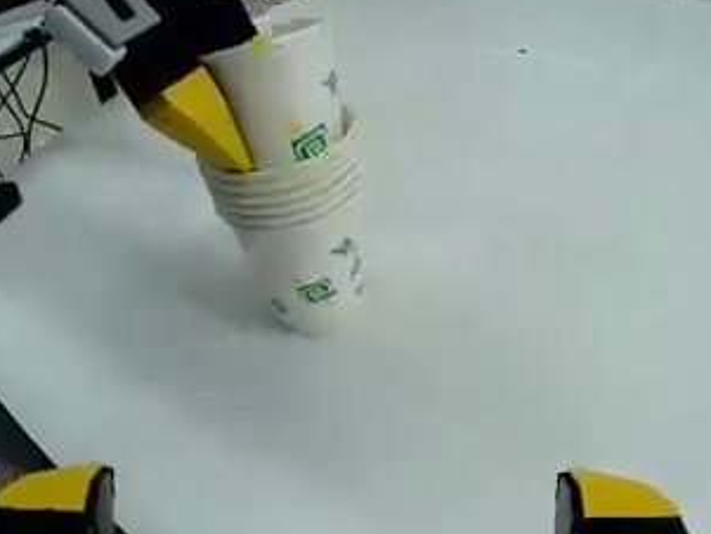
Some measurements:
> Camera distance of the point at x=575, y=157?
Approx. 36.7 centimetres.
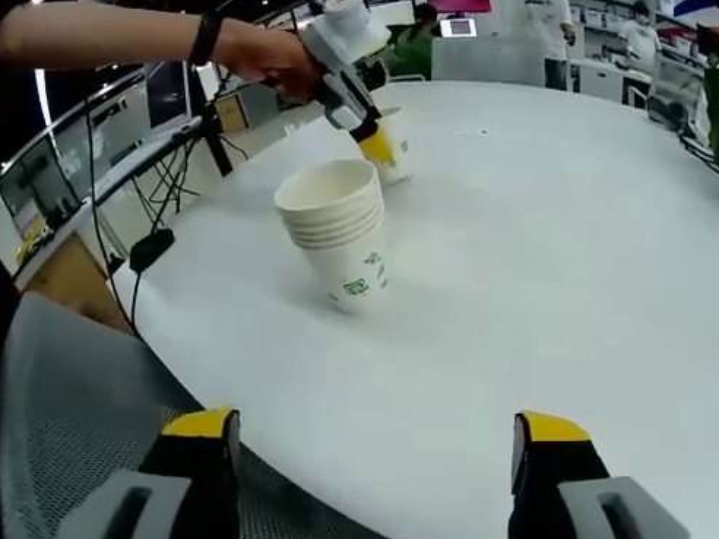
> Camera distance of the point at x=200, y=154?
Approx. 358.8 centimetres.
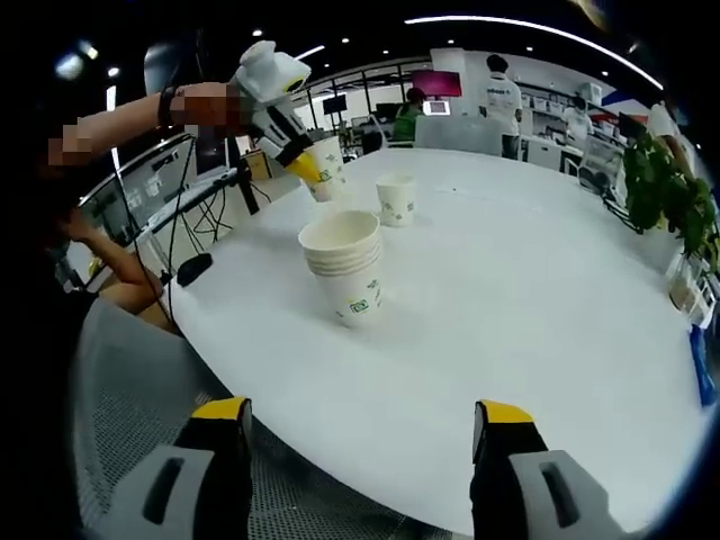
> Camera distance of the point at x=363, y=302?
Approx. 23.8 centimetres.
